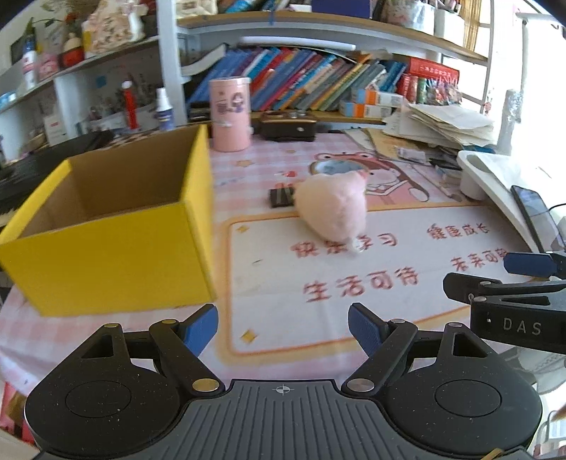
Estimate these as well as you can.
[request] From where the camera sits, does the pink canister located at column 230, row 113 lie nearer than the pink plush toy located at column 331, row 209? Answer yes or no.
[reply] No.
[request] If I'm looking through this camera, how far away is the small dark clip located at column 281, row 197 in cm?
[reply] It's 37.3 cm away.
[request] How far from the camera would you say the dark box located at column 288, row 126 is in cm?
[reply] The depth is 55.4 cm.
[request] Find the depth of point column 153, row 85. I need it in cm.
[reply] I'd estimate 67.3 cm.
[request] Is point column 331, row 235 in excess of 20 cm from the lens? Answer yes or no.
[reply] Yes.
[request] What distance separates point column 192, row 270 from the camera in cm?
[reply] Roughly 21.6 cm from the viewpoint.
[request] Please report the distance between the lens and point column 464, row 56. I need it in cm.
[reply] Around 54.9 cm.
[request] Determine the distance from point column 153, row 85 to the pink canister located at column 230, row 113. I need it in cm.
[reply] Best guess: 45.4 cm.
